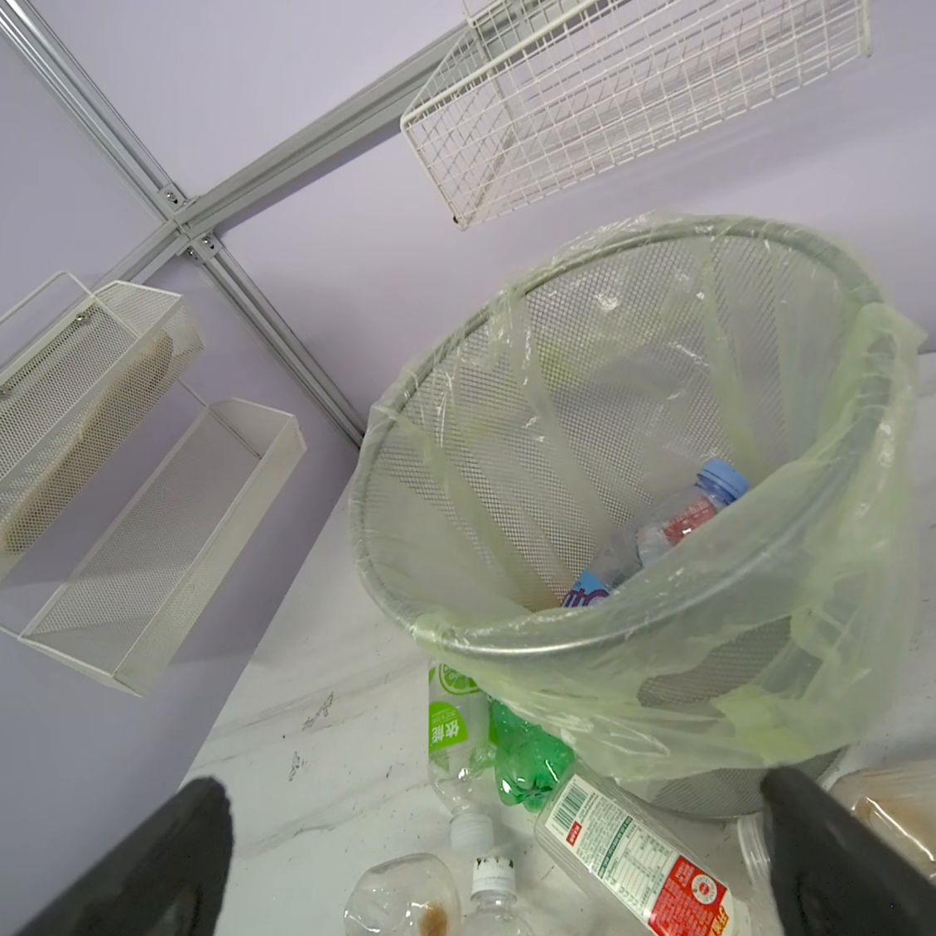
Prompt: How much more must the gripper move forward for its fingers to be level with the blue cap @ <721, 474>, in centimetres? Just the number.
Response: 27.7

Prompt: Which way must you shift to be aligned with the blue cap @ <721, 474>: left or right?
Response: right

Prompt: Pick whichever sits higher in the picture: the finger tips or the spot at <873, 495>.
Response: the spot at <873, 495>

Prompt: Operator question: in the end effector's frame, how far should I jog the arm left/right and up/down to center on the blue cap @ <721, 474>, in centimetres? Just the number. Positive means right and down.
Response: [16.2, 7.9]

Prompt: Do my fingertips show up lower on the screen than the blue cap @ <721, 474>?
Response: yes

